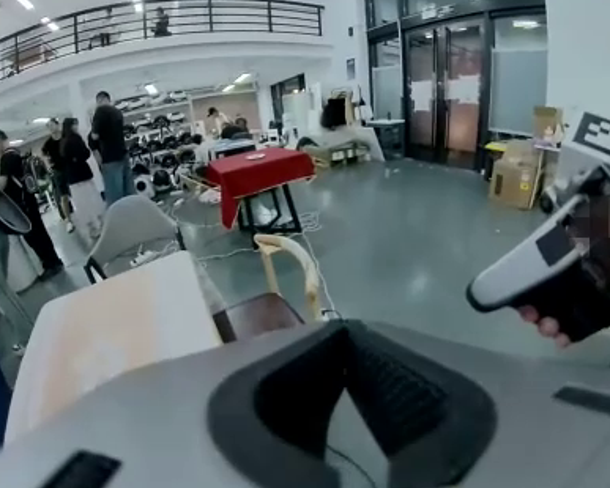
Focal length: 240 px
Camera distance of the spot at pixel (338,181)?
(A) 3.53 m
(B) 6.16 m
A
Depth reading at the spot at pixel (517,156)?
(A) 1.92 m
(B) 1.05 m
A
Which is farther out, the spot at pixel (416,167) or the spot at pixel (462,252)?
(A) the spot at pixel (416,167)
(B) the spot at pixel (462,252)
A
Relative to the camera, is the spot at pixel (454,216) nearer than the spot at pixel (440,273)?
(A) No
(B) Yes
A
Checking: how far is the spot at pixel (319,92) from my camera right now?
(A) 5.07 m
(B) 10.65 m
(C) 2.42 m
A
